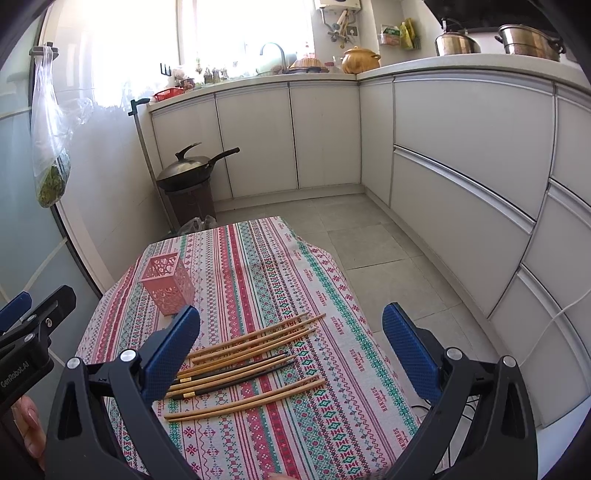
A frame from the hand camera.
- Looking at this photo, what's the depth of the point at column 219, row 131? Measure in millimeters. A rough figure will do.
- 1098 millimeters.
- At which pixel can you see any chopsticks, and how far away, in millimeters? If something is missing from the image, reply "not visible".
- column 243, row 357, 312 millimeters
- Give a pixel on any holder, and its distance along the optical axis in millimeters. If something is missing from the image, reply "not visible".
- column 168, row 283, 353 millimeters
- Measure the straight-line distance from the point at column 315, row 54 to the point at column 163, row 224. Measure in millimeters. A rough figure will do.
- 1628 millimeters.
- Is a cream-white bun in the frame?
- No.
